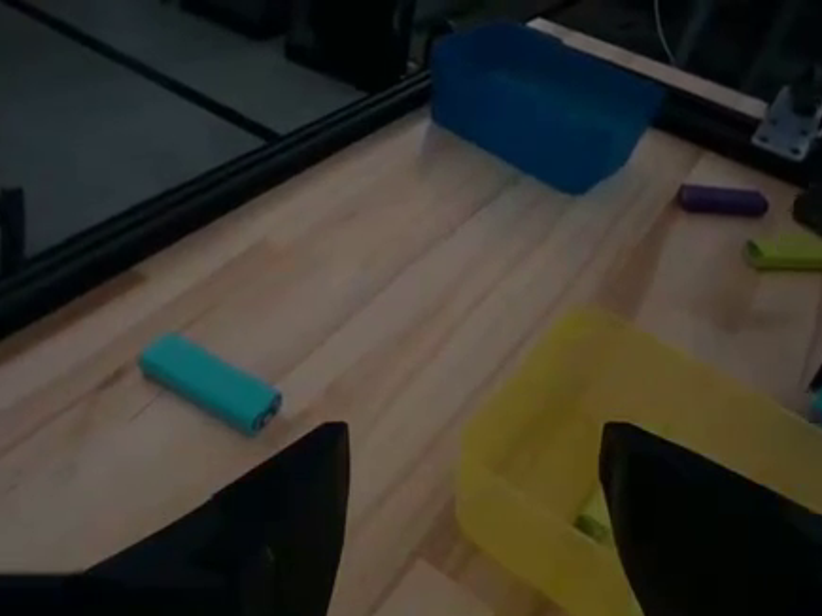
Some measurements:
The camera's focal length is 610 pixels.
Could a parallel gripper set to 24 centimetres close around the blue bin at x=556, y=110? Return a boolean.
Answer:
true
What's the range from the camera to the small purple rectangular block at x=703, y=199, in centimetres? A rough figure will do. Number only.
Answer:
53
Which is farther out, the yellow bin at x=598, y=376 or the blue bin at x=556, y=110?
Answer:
blue bin
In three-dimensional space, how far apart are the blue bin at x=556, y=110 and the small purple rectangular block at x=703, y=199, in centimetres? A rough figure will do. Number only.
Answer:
15
